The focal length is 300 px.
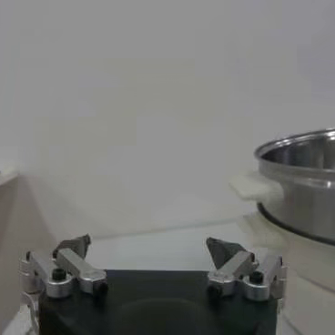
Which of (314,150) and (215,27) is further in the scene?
(215,27)

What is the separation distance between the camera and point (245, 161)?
711mm

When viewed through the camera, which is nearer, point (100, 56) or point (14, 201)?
point (100, 56)

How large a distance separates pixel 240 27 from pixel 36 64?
1.494ft

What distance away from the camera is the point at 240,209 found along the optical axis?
28.92 inches

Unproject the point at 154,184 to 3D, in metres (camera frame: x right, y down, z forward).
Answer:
(-0.034, 0.040, 0.719)

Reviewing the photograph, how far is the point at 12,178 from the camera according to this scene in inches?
27.95

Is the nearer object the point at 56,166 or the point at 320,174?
the point at 320,174

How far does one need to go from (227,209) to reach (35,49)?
0.58 metres

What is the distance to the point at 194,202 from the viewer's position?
0.73 m

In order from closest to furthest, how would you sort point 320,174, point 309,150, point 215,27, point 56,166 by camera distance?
1. point 320,174
2. point 309,150
3. point 215,27
4. point 56,166

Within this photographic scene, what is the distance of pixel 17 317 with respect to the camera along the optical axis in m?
0.48

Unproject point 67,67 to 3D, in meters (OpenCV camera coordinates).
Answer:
(-0.228, -0.227, 0.658)

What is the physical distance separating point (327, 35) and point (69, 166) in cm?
63.3

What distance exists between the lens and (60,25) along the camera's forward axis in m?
0.64

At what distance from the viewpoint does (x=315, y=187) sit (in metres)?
0.30

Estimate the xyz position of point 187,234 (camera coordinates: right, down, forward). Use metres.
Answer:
(0.045, 0.154, 0.696)

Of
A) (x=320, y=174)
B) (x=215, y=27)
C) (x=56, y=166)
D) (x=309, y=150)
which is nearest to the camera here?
(x=320, y=174)

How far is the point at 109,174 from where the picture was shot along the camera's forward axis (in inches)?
28.03

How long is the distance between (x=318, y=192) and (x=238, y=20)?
0.48m

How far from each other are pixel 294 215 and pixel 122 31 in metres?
0.52

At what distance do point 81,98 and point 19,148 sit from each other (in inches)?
7.74

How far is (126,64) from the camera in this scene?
2.164 feet
